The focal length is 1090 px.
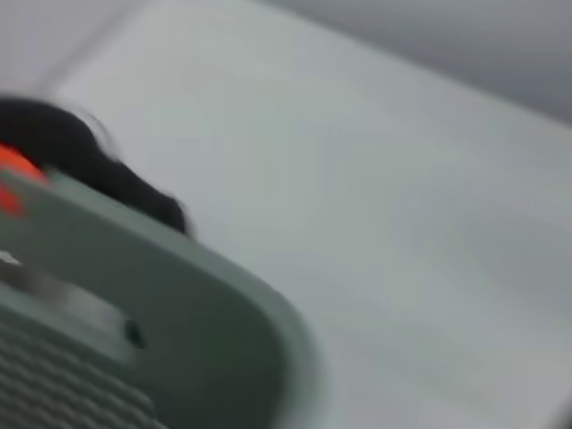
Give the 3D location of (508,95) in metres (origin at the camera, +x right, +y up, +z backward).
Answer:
(0.170, 0.091, -0.855)

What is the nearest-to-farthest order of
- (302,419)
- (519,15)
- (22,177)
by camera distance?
(302,419), (22,177), (519,15)

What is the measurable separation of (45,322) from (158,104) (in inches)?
13.03

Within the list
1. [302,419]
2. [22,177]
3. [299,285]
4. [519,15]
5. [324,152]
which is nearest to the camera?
[302,419]

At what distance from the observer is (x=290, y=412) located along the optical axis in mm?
316

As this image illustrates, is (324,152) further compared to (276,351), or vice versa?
(324,152)

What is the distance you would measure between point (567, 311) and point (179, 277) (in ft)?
1.181

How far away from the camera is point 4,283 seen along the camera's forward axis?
42.3cm

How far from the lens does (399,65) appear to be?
0.800 m

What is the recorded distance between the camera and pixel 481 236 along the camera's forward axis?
26.94 inches

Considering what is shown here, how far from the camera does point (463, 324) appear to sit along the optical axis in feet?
2.055

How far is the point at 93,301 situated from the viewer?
426 mm

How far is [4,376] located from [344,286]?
0.815ft

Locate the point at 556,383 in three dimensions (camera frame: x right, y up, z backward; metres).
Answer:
(0.149, -0.094, -0.609)

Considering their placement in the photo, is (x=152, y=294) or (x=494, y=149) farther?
(x=494, y=149)

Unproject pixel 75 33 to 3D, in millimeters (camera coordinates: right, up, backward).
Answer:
(-138, 119, -716)

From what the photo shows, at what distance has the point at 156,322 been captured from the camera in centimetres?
37.5

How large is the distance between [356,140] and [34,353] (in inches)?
14.17

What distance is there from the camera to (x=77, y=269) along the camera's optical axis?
1.235 feet

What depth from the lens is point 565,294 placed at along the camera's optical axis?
662mm

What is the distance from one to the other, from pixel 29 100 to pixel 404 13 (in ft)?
1.311

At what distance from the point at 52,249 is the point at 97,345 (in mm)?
46

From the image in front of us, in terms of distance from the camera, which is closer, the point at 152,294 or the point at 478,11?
the point at 152,294
